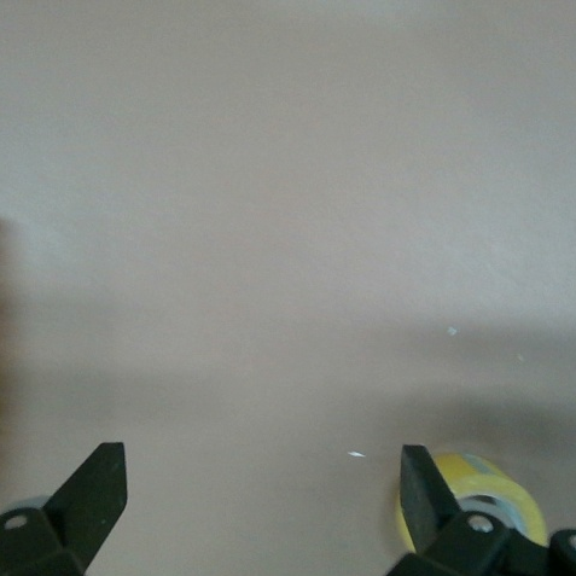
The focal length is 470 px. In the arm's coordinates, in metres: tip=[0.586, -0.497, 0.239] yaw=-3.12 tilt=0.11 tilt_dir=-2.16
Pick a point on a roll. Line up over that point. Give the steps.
Roll: pixel (481, 495)
Spot straight below the gripper: (264, 367)
Offset right in the picture: about 0.179 m
Offset up in the picture: about -0.108 m
Picture right, in the arm's axes = (cos(yaw), sin(yaw)) = (cos(-3.12), sin(-3.12)) = (-1.000, -0.022)
Picture up, in the arm's axes = (-sin(yaw), cos(yaw)) = (0.022, -1.000)
Move = offset right * picture right + offset up * picture up = 0.179 * (-1.000, -0.022) + (-0.108) * (0.022, -1.000) = (-0.181, 0.104) m
New position = tip + move = (0.586, -0.497) + (-0.181, 0.104) = (0.405, -0.393) m
Length of the move = sqrt((-0.181)^2 + 0.104^2) = 0.209 m
Lined up before moving (within 0.02 m)? 0.209 >= 0.02, so no
